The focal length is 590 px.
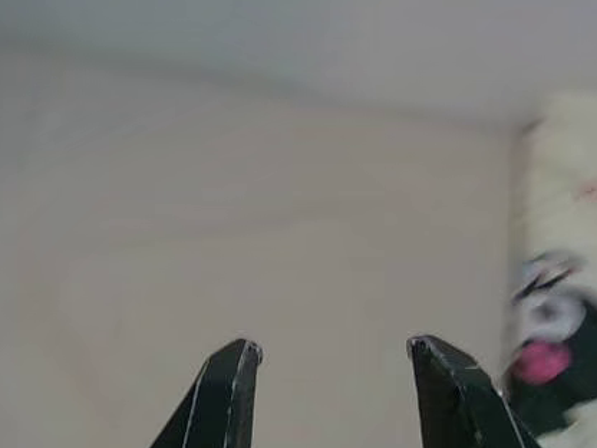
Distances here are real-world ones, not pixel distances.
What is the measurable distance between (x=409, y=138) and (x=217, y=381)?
84.3 cm

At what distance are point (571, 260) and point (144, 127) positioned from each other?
61.7 cm

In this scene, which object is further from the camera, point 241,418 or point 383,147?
point 383,147

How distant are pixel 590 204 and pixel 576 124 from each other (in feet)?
0.61

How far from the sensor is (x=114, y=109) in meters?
0.93

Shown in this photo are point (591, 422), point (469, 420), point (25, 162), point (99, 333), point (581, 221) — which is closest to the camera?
point (469, 420)

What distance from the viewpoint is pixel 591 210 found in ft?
2.26

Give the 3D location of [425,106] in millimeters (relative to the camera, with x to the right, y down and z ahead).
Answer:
(203, -187, 961)

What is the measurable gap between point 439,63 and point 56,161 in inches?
22.90

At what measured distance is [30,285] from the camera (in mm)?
629

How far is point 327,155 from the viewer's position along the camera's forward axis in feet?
2.80

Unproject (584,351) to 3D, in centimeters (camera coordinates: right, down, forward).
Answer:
(24.9, 11.1, 50.8)

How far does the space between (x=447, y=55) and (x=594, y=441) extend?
0.62 m

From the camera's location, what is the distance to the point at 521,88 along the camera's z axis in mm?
903

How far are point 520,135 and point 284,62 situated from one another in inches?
15.44

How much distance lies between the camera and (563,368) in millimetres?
498

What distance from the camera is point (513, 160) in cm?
86.5

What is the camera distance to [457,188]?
80.3 centimetres

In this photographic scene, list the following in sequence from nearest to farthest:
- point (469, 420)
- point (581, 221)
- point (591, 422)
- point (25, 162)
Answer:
point (469, 420) → point (591, 422) → point (581, 221) → point (25, 162)

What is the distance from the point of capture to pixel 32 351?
1.830 ft

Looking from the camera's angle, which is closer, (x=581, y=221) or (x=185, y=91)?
(x=581, y=221)

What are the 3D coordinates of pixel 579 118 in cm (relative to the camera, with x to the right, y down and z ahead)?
(39.6, -14.8, 84.3)
